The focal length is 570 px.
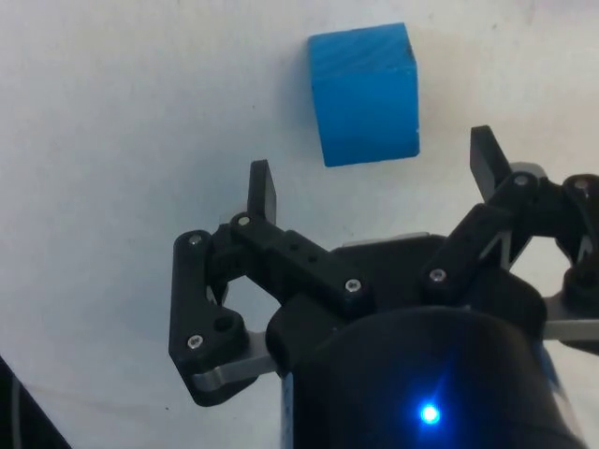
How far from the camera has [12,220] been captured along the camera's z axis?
393mm

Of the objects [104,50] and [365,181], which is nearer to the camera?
[104,50]

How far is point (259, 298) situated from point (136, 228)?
0.354 feet

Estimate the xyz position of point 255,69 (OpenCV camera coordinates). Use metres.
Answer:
(-0.026, -0.091, 0.314)

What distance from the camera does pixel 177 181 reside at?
14.45 inches

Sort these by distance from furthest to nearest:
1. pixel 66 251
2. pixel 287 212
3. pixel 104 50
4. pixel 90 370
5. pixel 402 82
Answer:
pixel 90 370 → pixel 66 251 → pixel 287 212 → pixel 104 50 → pixel 402 82

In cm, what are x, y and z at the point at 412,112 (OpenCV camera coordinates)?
(5.3, -5.8, 27.3)

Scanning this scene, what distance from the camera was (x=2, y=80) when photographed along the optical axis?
32.3cm

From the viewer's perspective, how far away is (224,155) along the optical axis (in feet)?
1.155

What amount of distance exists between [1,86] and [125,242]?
12.8 centimetres

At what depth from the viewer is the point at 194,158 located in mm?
354

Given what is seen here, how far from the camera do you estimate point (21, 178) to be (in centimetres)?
36.8

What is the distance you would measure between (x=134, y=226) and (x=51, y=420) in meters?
0.291

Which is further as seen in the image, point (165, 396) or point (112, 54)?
point (165, 396)

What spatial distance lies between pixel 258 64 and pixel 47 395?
1.299 feet

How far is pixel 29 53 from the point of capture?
31.1 cm

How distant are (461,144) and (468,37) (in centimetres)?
6.6

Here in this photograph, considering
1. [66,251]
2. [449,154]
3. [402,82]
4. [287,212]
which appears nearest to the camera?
[402,82]

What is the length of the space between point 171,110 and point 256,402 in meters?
0.312

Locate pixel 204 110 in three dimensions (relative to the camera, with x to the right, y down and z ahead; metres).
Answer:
(-0.056, -0.072, 0.331)

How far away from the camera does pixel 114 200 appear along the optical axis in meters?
0.379

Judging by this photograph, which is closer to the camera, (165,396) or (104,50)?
(104,50)

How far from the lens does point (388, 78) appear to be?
26.3 centimetres
